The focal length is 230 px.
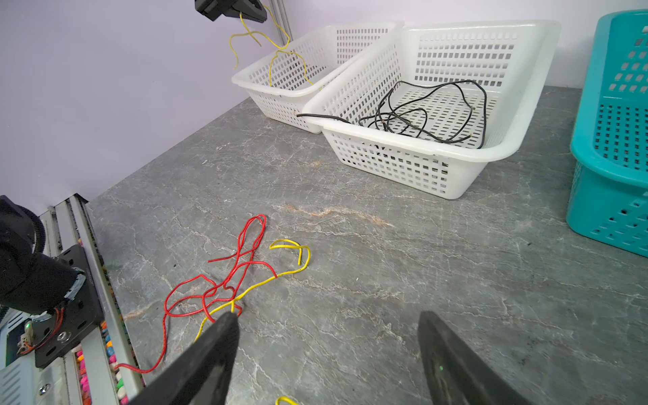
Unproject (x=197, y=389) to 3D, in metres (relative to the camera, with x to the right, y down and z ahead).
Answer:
(-0.041, 0.058, 0.072)

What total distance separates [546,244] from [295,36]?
0.85m

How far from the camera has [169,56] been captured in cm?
58.6

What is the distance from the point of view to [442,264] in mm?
253

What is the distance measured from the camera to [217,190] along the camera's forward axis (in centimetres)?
43.3

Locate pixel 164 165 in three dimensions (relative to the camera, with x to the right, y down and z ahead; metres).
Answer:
(-0.389, -0.065, 0.542)

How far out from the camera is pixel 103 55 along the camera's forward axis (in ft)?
1.64

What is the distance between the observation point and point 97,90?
50.8cm

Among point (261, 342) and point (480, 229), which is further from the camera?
point (480, 229)

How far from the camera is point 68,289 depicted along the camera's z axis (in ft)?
1.06

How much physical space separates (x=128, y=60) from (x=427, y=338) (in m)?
0.76

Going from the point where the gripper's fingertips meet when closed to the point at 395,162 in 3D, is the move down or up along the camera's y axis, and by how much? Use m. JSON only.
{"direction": "up", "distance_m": 0.089}

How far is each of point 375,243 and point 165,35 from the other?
69.2cm

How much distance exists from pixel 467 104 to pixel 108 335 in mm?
642

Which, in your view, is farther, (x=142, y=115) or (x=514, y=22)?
(x=142, y=115)

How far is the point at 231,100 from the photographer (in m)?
0.74

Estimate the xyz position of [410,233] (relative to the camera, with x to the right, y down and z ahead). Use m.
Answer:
(0.105, 0.045, 0.286)

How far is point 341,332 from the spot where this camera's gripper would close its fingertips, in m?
0.16

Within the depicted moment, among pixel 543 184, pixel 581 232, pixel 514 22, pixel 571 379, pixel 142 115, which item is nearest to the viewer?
pixel 571 379

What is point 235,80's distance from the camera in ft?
1.63

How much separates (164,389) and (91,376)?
0.33 meters

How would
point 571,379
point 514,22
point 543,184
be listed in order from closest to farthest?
point 571,379 → point 543,184 → point 514,22

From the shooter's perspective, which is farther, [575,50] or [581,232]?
[575,50]

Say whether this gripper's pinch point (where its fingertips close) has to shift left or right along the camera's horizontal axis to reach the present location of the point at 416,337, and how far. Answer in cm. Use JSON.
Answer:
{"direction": "right", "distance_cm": 8.5}

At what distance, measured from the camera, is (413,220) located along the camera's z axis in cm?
29.7

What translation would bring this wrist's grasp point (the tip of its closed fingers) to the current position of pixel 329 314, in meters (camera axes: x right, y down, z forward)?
(0.003, 0.070, 0.151)

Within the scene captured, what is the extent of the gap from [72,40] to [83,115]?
139 millimetres
